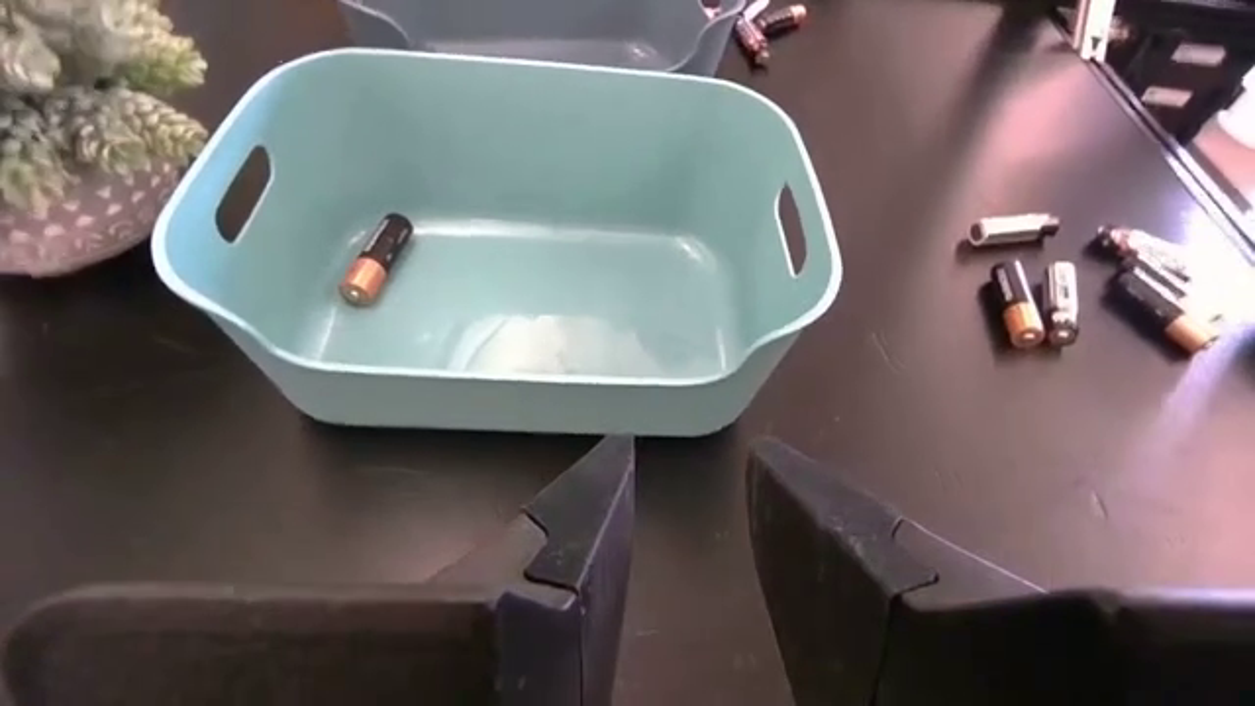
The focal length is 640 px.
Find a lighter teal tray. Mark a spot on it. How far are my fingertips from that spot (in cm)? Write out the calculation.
Where the fingertips would meet: at (692, 470), depth ≈ 11.0 cm
Lighter teal tray: at (595, 310), depth ≈ 27.9 cm
Forward = object depth − fingertip depth = 27.9 − 11.0 = 16.9 cm
Right of the fingertips ≈ -2.7 cm
Down from the fingertips ≈ -4.0 cm
Straight-line distance = √(forward² + right² + down²) = √(16.9² + (-2.7)² + (-4.0)²) = 17.6 cm
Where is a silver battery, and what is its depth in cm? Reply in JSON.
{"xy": [1061, 295], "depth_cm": 30.5}
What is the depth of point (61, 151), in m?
0.215
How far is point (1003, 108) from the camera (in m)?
0.453
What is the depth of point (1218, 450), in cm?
26.9
